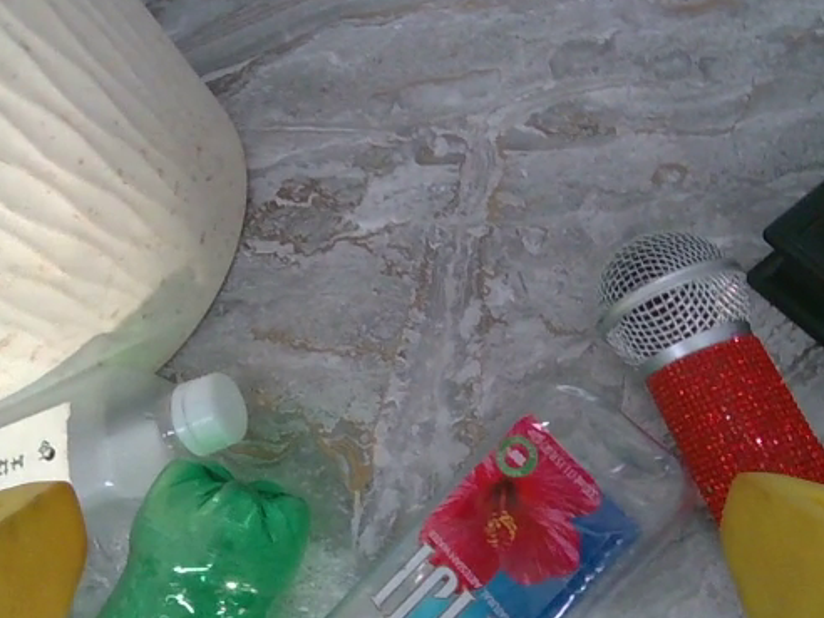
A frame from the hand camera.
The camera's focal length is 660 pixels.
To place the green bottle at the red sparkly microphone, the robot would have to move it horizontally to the right in the image.
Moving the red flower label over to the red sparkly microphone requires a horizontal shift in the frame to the right.
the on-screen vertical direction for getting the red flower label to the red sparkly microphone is up
